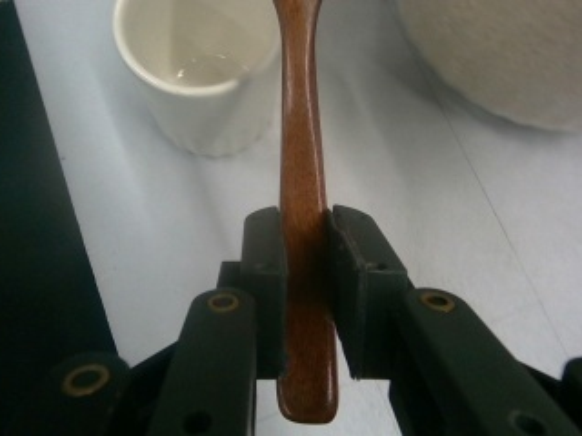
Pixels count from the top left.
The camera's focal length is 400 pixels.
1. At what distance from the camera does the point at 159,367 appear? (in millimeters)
64 mm
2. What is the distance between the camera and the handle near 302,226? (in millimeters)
93 mm
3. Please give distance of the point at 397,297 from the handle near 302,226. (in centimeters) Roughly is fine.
3 cm
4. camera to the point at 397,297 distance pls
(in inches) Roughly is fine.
3 in
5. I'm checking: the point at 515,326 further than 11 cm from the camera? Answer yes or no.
yes
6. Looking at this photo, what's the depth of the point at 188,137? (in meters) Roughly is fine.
0.18 m
